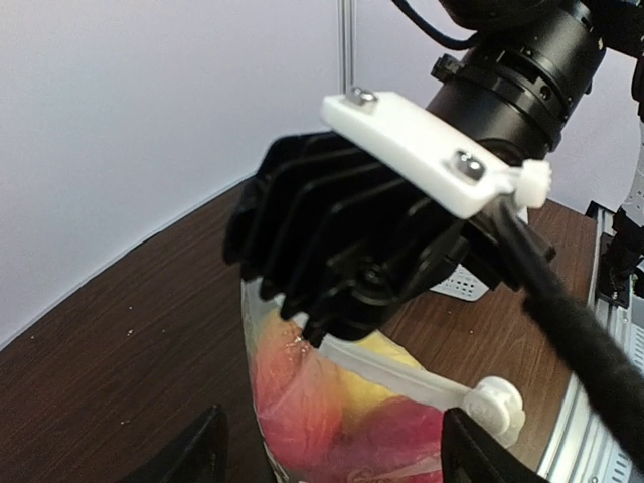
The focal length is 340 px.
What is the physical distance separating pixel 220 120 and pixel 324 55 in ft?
1.150

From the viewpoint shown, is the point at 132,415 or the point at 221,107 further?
the point at 221,107

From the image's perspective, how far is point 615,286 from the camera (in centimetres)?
43.7

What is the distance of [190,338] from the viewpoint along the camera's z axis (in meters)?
0.419

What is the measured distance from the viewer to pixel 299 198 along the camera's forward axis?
4.6cm

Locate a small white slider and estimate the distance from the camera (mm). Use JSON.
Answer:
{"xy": [493, 404], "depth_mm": 80}

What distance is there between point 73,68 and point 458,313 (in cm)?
69.0

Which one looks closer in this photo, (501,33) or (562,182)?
(501,33)

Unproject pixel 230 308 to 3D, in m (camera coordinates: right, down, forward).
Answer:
(-0.141, 0.080, 0.458)

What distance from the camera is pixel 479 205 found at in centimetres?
5.4

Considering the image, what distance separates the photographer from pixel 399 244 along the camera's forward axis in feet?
0.178

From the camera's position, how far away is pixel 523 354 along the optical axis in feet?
1.249

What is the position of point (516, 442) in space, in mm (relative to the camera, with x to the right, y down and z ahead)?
(208, 213, 298)

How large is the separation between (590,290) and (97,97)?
87.7cm

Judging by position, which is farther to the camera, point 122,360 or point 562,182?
point 562,182

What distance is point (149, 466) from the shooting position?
0.057 m

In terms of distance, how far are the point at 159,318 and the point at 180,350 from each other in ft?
0.235

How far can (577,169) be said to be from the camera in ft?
2.029
